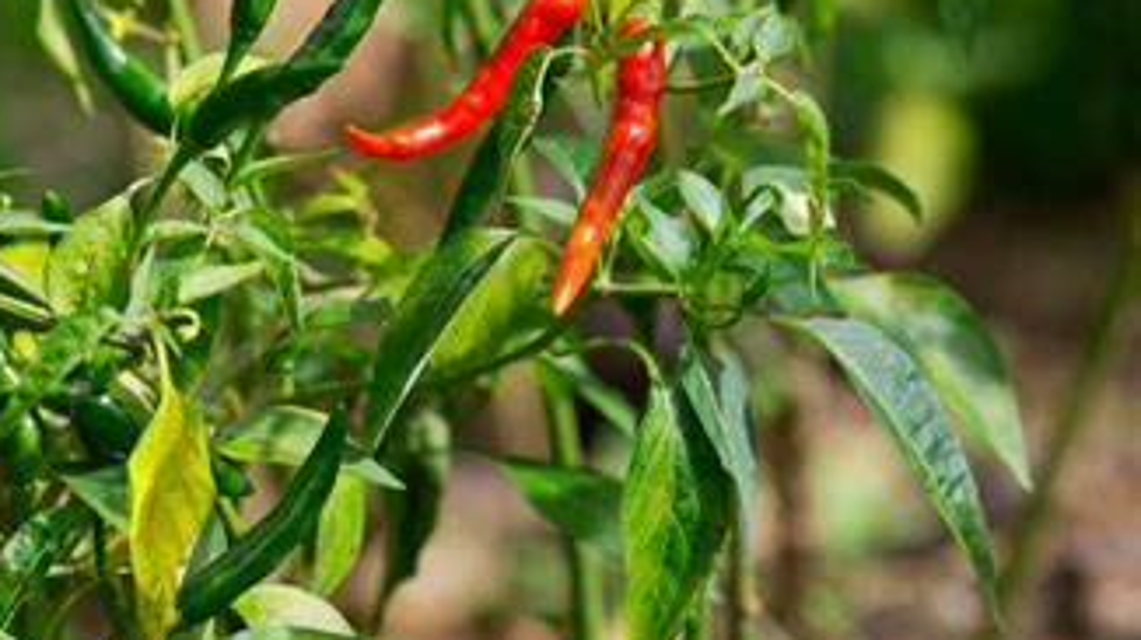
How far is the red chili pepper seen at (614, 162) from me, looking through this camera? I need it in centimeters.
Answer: 87.9 centimeters
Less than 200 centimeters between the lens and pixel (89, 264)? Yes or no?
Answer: yes
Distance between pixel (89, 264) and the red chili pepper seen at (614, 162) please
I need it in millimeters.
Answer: 105 millimeters
